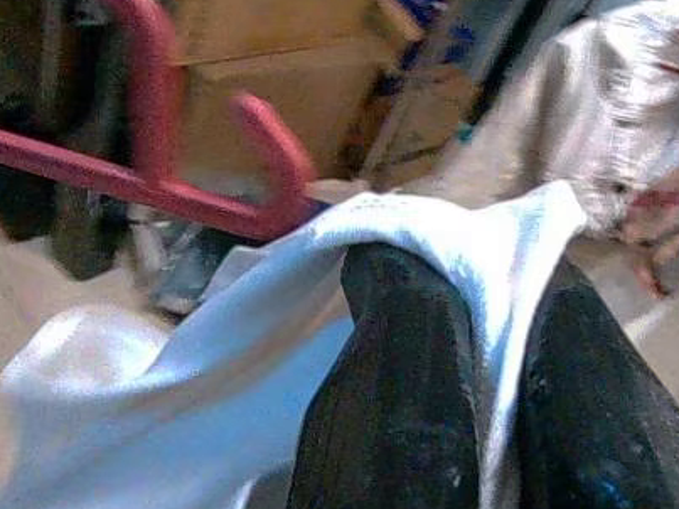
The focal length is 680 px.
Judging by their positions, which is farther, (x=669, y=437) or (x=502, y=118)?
(x=502, y=118)

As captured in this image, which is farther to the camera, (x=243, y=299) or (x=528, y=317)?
(x=243, y=299)

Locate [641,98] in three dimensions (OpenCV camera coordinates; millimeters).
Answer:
(391, -202, 825)

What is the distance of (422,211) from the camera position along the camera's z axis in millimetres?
88

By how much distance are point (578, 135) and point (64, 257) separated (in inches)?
33.89

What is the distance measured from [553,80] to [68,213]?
31.26 inches

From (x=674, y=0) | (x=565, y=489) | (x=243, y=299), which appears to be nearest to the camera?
(x=565, y=489)

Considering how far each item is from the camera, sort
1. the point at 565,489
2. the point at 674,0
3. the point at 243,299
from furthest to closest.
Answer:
the point at 674,0, the point at 243,299, the point at 565,489

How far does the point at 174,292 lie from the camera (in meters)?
1.17

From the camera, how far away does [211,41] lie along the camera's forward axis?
107.4 cm

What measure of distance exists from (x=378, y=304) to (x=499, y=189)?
878 millimetres

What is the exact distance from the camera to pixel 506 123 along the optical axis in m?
0.89

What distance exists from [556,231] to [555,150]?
0.81 m

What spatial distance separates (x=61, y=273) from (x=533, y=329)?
4.090 ft

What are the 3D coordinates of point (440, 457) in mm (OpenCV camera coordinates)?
(9, 17, 59)

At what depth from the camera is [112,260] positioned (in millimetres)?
1220

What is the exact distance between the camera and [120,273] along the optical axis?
1241mm

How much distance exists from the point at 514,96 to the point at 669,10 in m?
0.22

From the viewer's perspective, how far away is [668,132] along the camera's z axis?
85.4 centimetres

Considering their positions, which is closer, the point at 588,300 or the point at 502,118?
the point at 588,300

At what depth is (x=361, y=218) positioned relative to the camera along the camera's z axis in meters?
0.09

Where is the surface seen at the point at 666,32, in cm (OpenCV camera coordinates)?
(41.3, -28.0, 79.2)

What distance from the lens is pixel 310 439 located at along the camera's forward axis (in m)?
0.07
